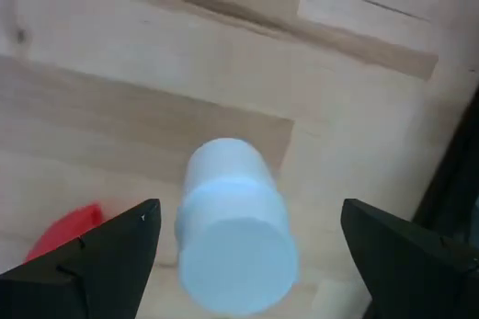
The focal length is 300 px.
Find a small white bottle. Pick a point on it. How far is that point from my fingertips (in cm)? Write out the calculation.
Where the fingertips would meet: pixel (260, 217), depth ≈ 10.9 cm
Small white bottle: pixel (234, 221), depth ≈ 8.1 cm
Forward = object depth - fingertip depth = 8.1 - 10.9 = -2.8 cm
Right of the fingertips ≈ -1.0 cm
Down from the fingertips ≈ -0.4 cm
Distance = √(forward² + right² + down²) = √((-2.8)² + (-1.0)² + (-0.4)²) = 3.0 cm
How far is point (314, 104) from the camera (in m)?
0.14
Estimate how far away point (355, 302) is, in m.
0.19
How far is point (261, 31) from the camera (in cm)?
13.0
